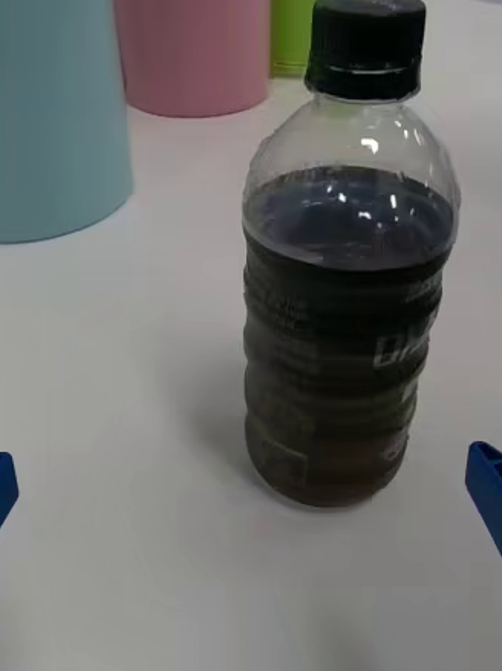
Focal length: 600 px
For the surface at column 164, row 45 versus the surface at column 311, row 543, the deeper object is the surface at column 164, row 45.
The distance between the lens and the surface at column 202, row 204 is 0.448 meters.
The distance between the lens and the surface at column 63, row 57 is 0.348 meters.
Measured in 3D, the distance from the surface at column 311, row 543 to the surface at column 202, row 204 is 0.282 meters.
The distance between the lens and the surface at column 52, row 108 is 0.361 meters.
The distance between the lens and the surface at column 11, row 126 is 0.357 meters.
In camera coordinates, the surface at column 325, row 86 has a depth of 0.158 meters.
